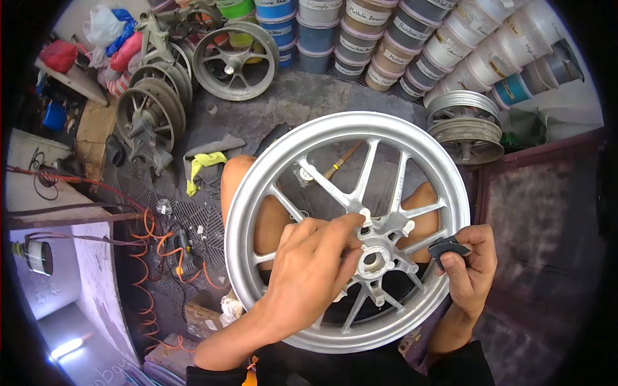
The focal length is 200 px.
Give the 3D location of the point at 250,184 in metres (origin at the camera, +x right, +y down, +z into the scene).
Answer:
(-0.071, -0.007, 0.228)

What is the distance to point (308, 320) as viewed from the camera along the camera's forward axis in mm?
159

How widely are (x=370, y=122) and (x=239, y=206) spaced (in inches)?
7.72

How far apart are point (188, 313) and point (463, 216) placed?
911 mm

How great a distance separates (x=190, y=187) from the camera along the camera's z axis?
2.429 ft

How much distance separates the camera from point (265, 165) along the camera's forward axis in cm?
22.8

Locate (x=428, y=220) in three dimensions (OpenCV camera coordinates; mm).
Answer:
(229, 59, 330)

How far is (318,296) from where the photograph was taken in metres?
0.153

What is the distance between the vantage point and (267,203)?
1.029 feet

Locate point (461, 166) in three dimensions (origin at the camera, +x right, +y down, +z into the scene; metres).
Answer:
(0.832, -0.130, 0.847)

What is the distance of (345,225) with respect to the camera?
0.553 feet

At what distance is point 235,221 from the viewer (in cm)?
23.0

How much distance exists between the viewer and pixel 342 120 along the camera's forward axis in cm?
23.3

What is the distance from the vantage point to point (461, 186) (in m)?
0.242

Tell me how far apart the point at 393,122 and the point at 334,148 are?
57.2 cm
